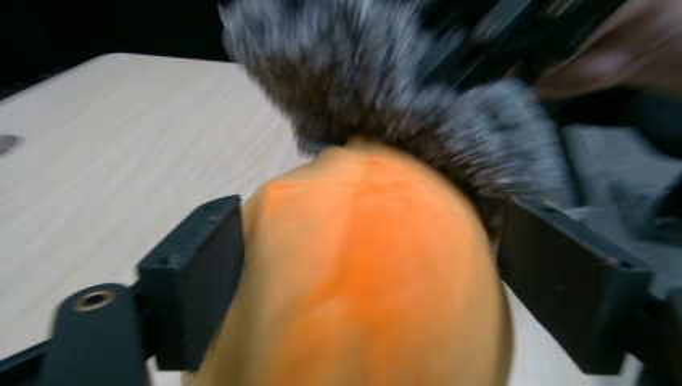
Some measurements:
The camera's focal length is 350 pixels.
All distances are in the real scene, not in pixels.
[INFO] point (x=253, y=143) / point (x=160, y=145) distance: 9.2 cm
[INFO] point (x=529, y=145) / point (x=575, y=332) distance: 5.8 cm
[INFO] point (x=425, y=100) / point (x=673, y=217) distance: 144.7 cm
